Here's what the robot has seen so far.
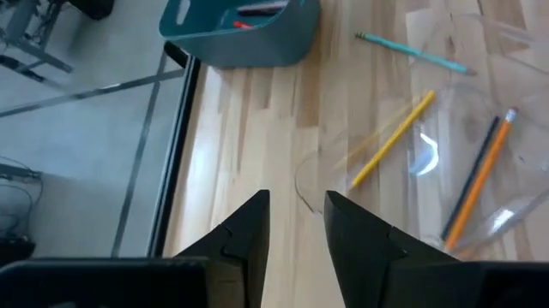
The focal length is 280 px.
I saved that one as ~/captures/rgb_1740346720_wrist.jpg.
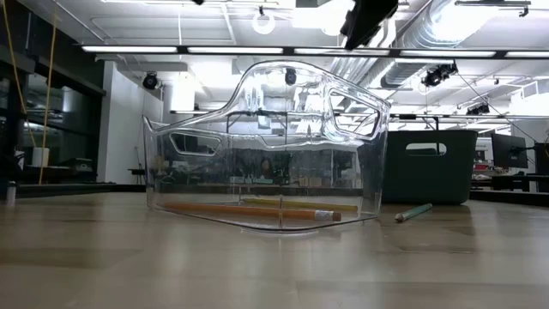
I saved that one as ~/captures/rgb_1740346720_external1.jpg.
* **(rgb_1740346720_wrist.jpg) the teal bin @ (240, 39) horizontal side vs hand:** Left
